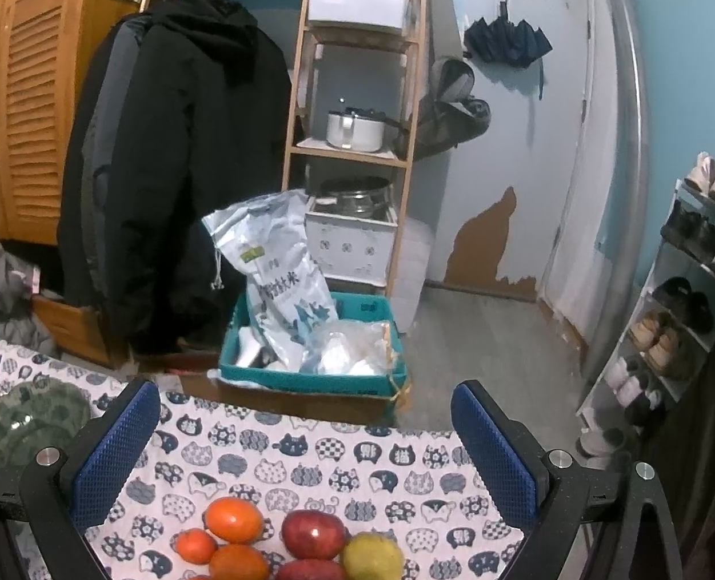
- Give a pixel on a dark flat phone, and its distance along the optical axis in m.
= Not found.
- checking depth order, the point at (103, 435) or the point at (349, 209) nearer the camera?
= point at (103, 435)
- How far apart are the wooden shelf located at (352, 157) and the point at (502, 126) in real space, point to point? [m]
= 1.048
